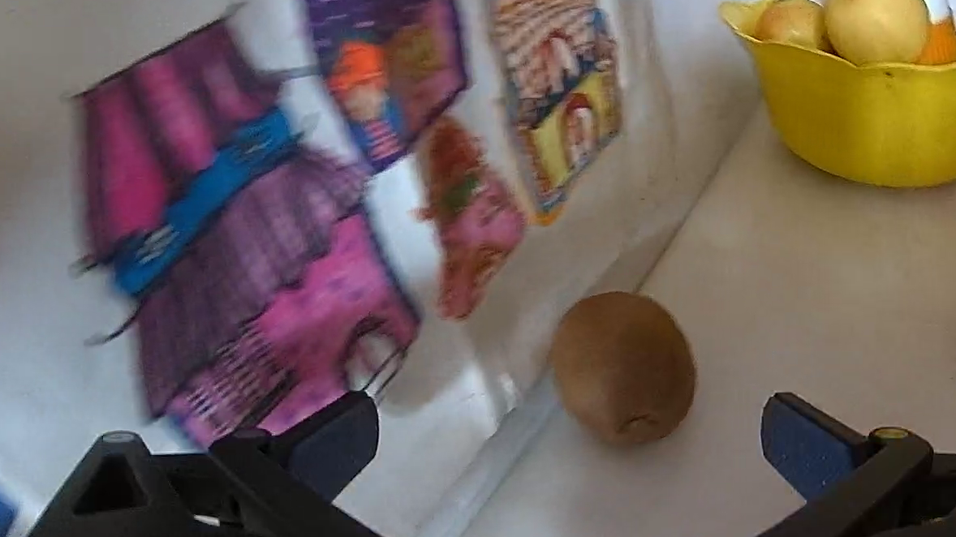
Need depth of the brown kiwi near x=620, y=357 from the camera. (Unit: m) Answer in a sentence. The distance from the camera to the brown kiwi near x=620, y=357 is 0.208 metres.
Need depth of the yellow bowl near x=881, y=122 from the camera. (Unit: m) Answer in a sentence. The distance from the camera to the yellow bowl near x=881, y=122 is 0.285 metres.
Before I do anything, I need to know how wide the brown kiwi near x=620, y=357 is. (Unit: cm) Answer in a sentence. The physical width of the brown kiwi near x=620, y=357 comes out to 5.2 centimetres.
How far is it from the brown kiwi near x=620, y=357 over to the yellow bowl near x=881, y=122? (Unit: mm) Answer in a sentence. Measured in 3D, the distance from the brown kiwi near x=620, y=357 to the yellow bowl near x=881, y=122 is 198 millimetres.
